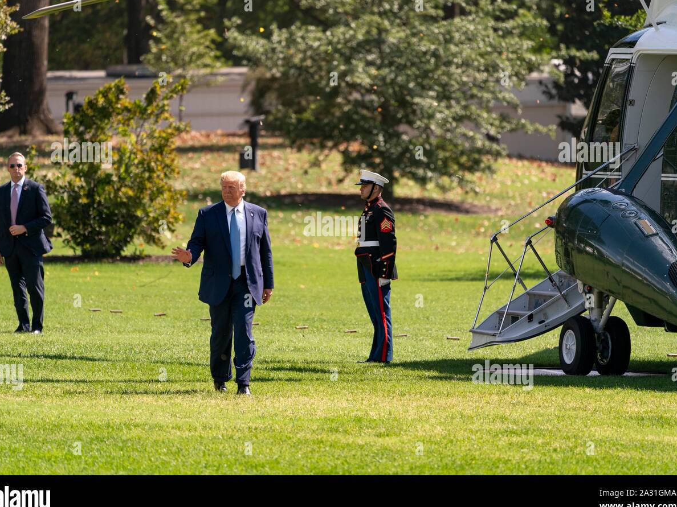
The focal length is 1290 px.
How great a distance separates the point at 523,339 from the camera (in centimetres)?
1376

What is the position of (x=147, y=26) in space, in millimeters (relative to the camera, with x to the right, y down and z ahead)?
(-7858, -9345, 52790)

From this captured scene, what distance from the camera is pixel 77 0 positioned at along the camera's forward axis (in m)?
12.6

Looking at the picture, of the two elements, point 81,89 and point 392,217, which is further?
point 81,89

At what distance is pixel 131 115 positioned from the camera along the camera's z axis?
2591 cm

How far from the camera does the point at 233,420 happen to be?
31.4ft

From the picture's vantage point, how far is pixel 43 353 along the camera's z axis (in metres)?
13.6

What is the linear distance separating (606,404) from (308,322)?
8.04m

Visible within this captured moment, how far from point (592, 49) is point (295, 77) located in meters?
8.29

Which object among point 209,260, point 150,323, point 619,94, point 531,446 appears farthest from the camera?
point 150,323

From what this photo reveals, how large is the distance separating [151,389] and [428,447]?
349 centimetres

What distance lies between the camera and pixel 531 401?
10770 mm

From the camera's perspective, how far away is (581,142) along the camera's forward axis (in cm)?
1498

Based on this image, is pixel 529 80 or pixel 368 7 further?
pixel 529 80

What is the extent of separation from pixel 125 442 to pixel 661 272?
16.8ft

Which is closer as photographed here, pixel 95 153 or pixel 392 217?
pixel 392 217

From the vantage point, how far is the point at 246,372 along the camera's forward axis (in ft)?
36.0

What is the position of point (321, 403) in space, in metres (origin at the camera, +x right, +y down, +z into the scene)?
(-0.14, 1.24, 10.62)

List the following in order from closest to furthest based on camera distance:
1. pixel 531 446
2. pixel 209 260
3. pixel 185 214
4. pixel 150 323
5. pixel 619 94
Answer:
pixel 531 446 → pixel 209 260 → pixel 619 94 → pixel 150 323 → pixel 185 214

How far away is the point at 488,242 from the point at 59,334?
19.9 metres

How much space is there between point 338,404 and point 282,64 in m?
26.5

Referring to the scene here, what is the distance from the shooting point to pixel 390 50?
35631 mm

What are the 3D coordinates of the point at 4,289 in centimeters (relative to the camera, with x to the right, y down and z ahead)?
(-558, 60, 2147)
